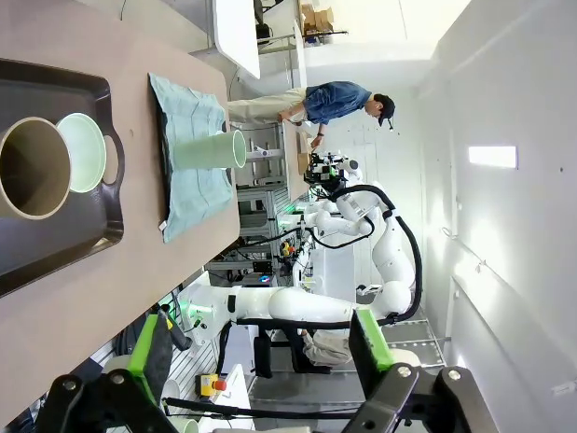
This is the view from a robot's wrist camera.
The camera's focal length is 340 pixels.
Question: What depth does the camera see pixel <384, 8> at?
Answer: 3.8 m

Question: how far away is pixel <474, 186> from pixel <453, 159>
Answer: 0.6 m

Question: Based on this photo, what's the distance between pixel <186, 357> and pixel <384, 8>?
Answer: 4.5 m

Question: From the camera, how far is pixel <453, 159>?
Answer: 3.6 m

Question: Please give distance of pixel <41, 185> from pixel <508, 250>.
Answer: 3.0 m

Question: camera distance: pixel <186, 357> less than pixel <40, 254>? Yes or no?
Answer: no

